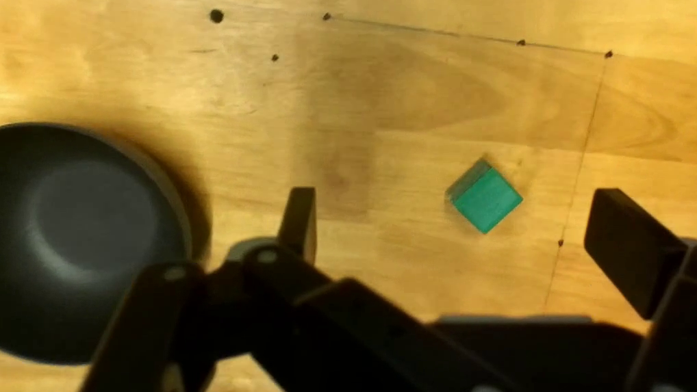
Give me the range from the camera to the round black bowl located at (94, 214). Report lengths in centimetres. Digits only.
38
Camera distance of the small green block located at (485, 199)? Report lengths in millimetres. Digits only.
346
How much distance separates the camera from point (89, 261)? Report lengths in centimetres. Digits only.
39
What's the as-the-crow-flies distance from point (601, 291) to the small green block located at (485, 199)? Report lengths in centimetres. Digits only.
14
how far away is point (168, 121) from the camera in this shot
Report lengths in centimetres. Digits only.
36
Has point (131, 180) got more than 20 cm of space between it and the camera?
Yes.
